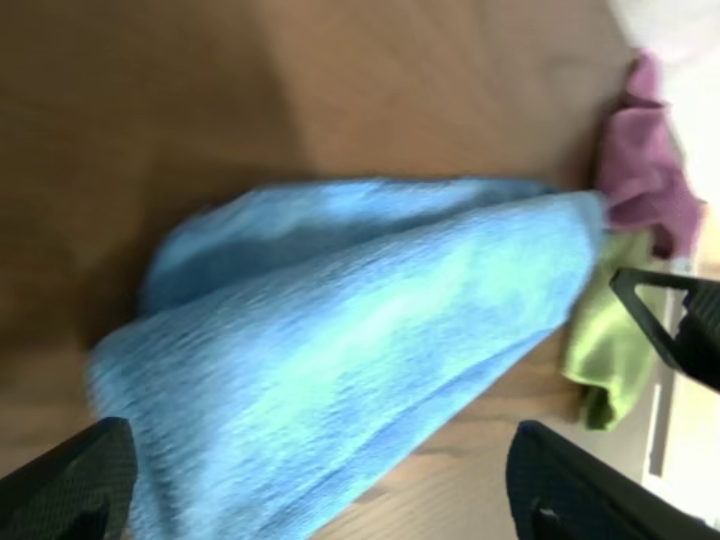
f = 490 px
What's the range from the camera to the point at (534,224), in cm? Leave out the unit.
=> 27
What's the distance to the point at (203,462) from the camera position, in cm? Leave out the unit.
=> 12
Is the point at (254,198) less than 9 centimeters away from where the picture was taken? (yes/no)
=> No
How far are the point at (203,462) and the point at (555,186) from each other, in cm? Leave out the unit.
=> 34
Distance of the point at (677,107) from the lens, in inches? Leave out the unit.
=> 26
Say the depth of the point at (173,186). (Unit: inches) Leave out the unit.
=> 5
